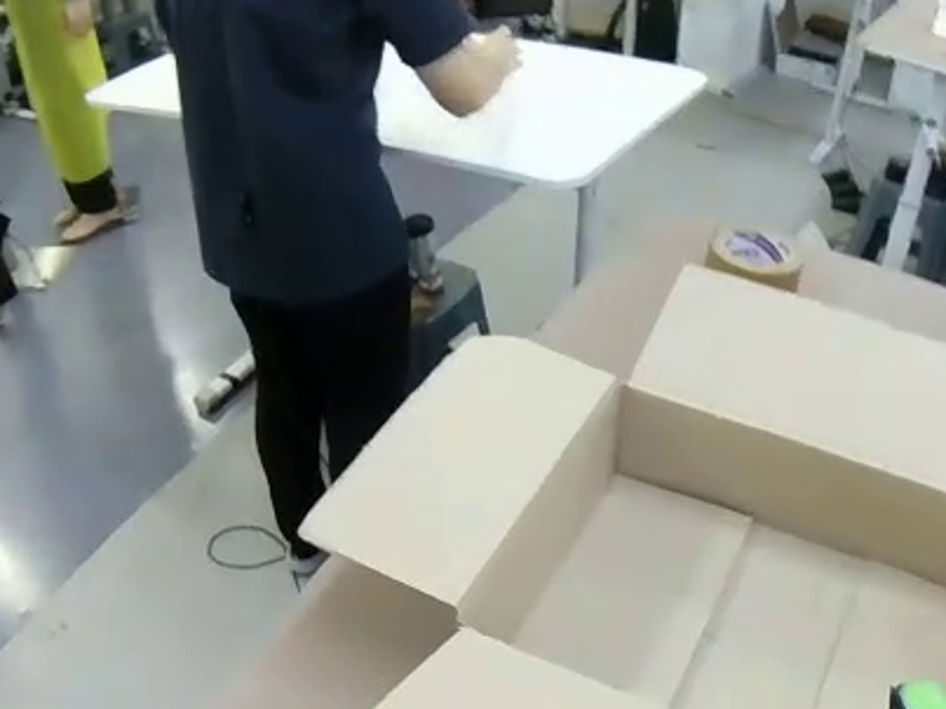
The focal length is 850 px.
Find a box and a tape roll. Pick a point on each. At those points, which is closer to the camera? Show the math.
Box: pixel (696, 562), depth ≈ 66.2 cm
Tape roll: pixel (764, 257), depth ≈ 89.8 cm
Depths: 66.2 < 89.8
Closer: box
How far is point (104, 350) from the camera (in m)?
2.21
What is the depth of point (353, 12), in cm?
85.3
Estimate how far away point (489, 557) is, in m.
0.52
